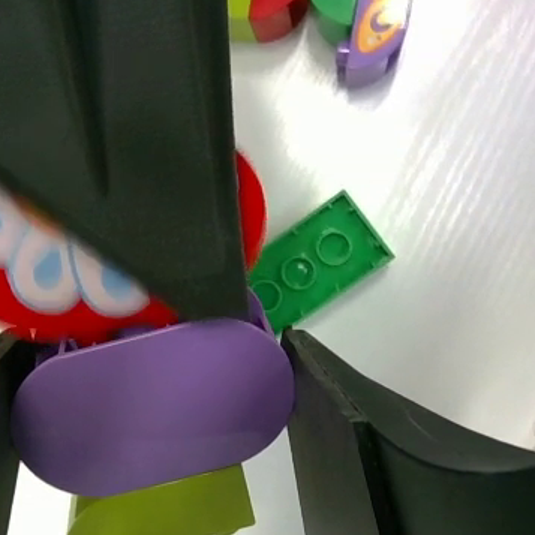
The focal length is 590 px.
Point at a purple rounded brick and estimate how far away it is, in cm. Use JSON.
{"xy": [180, 402], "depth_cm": 12.2}
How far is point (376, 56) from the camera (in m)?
0.21
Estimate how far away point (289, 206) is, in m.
0.25
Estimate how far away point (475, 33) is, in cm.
23.1
